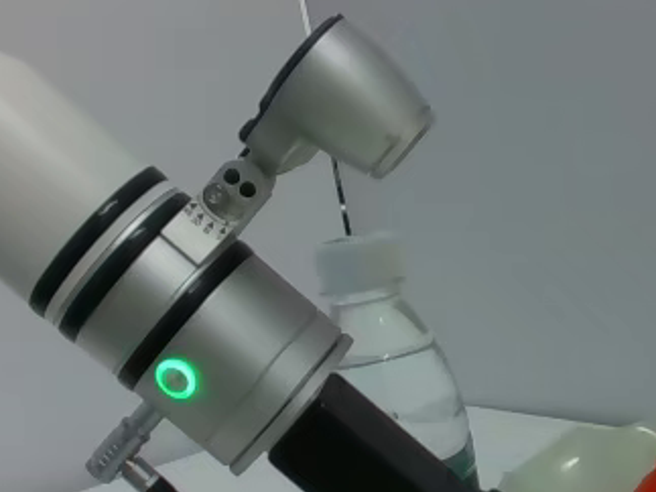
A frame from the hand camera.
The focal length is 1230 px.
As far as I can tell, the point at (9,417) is 90 centimetres from the camera.
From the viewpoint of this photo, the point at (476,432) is 85 centimetres away.
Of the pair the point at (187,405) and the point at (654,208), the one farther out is the point at (654,208).
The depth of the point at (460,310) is 92 centimetres.
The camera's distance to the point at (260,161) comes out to 39 centimetres.
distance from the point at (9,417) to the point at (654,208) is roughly 48 centimetres
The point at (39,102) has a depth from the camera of 38 centimetres.
